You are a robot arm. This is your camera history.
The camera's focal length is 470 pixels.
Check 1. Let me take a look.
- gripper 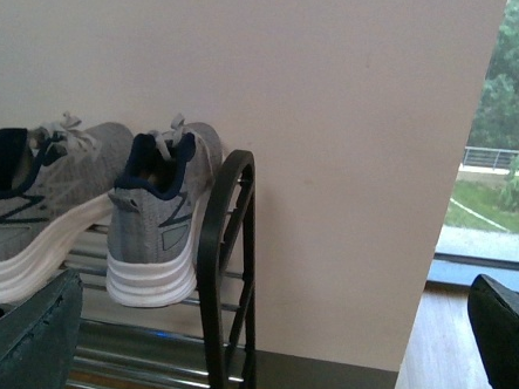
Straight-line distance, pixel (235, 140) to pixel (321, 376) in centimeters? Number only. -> 48.6
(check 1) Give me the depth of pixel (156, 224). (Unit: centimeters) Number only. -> 35.1
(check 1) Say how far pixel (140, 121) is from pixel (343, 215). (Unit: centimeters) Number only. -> 28.4
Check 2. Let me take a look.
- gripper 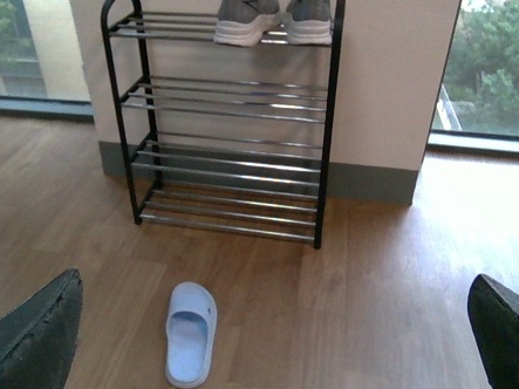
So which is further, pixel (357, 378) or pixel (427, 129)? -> pixel (427, 129)
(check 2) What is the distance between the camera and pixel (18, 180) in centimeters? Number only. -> 140.0
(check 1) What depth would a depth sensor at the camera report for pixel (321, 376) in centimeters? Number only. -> 82.9
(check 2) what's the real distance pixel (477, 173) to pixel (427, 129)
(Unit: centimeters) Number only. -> 36.4
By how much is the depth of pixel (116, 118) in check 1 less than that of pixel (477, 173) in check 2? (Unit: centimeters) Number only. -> 83.3
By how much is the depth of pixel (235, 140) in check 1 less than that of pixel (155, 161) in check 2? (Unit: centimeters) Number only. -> 77.8
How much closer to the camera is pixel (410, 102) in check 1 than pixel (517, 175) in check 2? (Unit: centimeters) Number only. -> 89.0
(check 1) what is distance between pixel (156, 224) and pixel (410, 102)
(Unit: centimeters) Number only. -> 31.7
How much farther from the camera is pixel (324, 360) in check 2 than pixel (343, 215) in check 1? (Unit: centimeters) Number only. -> 26.3
